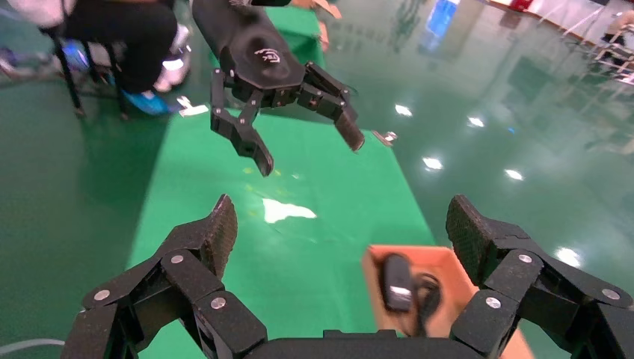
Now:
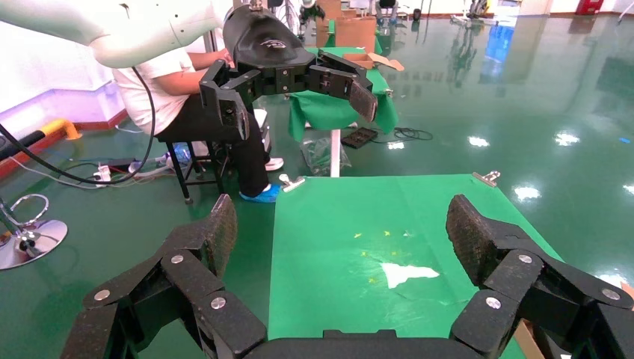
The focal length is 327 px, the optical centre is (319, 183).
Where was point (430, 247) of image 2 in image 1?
[314, 190]
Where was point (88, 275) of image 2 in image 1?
out of view
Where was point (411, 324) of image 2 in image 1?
[279, 257]
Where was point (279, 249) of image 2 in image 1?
[161, 172]
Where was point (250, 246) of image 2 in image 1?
[150, 173]
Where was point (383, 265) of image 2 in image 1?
[264, 201]
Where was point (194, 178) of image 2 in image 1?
[92, 89]
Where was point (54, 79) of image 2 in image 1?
out of view
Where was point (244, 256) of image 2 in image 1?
[142, 183]
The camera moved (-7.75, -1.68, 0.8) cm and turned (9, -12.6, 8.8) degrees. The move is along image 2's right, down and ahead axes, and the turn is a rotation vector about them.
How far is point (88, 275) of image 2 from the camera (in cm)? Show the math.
In image 1: out of view, so can't triangulate
Estimated depth ≈ 156.2 cm
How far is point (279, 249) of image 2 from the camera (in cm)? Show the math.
In image 1: (161, 172)
Lens distortion: small
Corrected for the turn = (161, 172) rotated by (-9, 12.6, -8.8) degrees = (245, 240)
Shift in x = 245 − 279 = -34 px
Pixels from centre = 245 − 319 = -74 px
Depth = (focal length × move right − pixels from centre × move ahead) ÷ shift = (327 × (-7.75) − (-74) × 0.8) ÷ (-34) = (-2534.25 − (-59.2)) ÷ (-34) = -2475.05 ÷ (-34) = 72.8 cm
